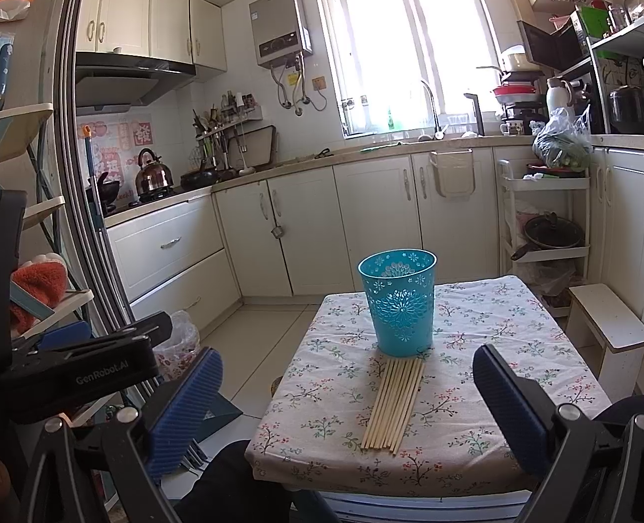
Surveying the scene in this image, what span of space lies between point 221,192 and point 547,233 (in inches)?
64.85

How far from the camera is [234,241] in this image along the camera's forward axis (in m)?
1.73

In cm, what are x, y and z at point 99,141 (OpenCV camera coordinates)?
(-136.2, -71.5, 138.2)

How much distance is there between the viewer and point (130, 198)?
1637 millimetres

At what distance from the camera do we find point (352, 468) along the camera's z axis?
0.30 m

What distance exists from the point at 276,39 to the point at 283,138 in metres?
0.70

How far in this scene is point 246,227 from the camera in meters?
1.67

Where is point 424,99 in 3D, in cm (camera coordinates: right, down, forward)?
(61.7, -101.0, 162.5)

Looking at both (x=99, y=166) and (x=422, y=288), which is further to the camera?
(x=99, y=166)

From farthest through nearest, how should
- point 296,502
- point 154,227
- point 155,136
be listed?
point 155,136 > point 154,227 > point 296,502

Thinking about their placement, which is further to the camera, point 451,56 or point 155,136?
point 155,136

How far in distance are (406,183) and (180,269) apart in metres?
1.16

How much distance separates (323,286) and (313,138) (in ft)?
3.20

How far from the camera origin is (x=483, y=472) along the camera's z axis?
0.25 metres

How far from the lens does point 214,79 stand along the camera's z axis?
1935mm

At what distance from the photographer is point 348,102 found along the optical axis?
5.857 feet

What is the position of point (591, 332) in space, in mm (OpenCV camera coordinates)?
(939, 253, 742)

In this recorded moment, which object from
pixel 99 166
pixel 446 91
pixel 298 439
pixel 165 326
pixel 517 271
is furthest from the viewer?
pixel 446 91

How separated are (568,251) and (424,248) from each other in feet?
2.18

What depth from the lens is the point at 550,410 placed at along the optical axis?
0.06 metres

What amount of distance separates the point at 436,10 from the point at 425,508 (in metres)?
2.44

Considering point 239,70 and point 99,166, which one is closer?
point 99,166

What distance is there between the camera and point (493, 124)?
1.47 m
